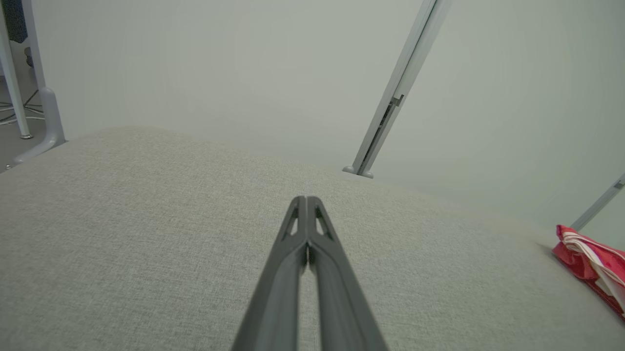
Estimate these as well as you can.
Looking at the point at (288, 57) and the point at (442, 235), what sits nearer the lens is the point at (442, 235).
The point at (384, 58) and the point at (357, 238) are 0.56 m apart.
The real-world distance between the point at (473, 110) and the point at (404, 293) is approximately 0.70 m.
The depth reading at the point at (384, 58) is 0.64 m.
